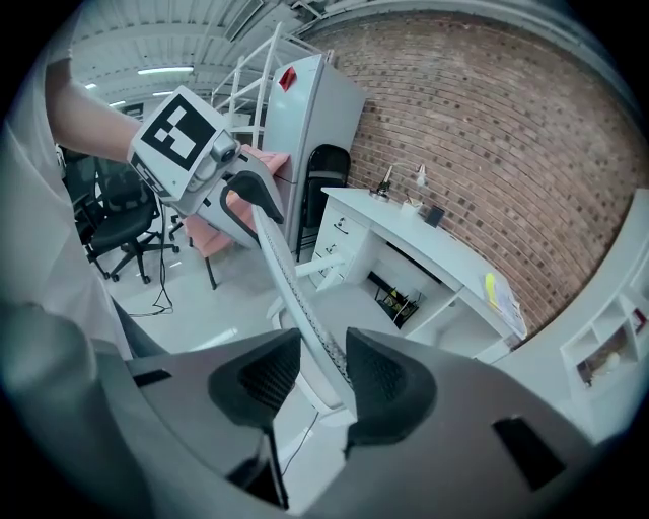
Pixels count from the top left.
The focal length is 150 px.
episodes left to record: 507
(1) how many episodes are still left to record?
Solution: there are 507 episodes left to record.
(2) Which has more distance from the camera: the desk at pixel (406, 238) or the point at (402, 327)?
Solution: point at (402, 327)
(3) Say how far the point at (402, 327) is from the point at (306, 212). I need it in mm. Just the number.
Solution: 1146
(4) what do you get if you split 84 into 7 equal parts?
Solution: each part is 12.
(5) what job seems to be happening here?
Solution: gripping or moving a white chair
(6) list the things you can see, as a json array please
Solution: ["gripper jaws", "handheld gripper with a black and white marker", "person's arm", "white chair", "white desk", "desk lamp", "black office chair", "black folding chair", "tall pale cabinet or fridge", "brick wall", "white shelf", "ceiling lights"]
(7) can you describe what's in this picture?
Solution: a fisheye view from a gripper in a room with a brick wall, where the black-tipped jaws are around the edge of a white chair near a white desk, and a person holds another gripper with a black and white marker on it.
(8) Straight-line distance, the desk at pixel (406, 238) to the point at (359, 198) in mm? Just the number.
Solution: 420
